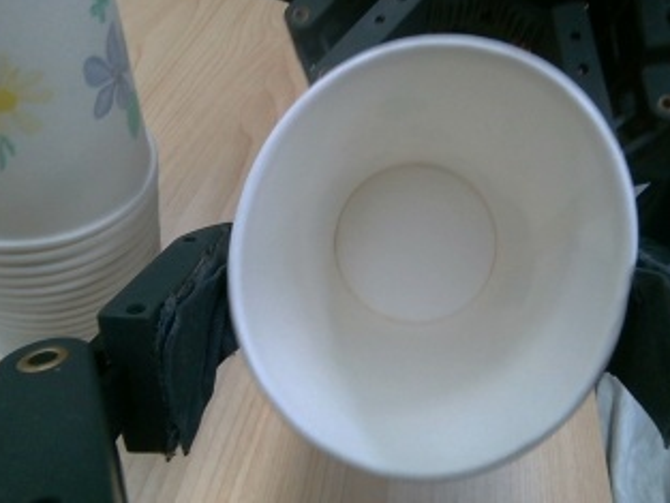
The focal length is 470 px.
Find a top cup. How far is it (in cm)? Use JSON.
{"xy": [26, 144], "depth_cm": 11.0}
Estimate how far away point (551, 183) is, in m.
0.09
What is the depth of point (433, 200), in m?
0.12
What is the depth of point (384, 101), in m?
0.09
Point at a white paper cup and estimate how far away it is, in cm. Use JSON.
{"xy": [433, 240], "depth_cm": 12.7}
